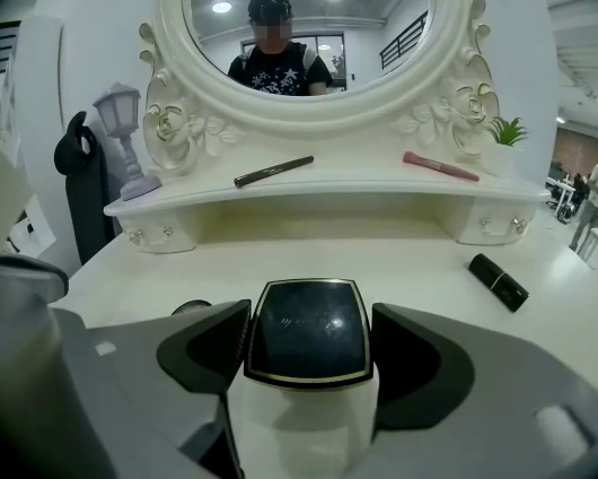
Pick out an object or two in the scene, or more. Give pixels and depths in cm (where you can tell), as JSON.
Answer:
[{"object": "pink stick", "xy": [442, 166], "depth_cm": 15.1}, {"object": "mirror", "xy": [305, 17]}, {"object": "black lipstick tube", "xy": [498, 282]}, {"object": "dark pencil", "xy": [273, 172], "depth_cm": 18.8}]

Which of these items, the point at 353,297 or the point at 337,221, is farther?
the point at 337,221

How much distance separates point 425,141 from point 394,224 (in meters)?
0.14

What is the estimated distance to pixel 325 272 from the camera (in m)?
0.18

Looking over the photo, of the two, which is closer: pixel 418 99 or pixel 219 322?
pixel 219 322

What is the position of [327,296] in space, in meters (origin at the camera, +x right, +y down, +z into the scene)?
(0.018, 0.038, 0.109)

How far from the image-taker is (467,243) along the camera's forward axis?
17.0 cm

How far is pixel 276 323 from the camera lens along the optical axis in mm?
103

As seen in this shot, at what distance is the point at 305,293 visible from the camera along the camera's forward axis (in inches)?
4.36

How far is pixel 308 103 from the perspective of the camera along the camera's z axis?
187 mm

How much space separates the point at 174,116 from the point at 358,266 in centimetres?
35.5

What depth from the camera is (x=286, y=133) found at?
0.23 metres

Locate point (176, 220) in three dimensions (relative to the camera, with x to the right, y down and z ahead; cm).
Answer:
(-16.9, -2.2, 20.9)

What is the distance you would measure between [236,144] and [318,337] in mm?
282

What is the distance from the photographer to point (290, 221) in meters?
0.28

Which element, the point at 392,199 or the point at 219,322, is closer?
the point at 219,322

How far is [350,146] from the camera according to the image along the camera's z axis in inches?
8.89

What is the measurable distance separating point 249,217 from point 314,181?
179 mm
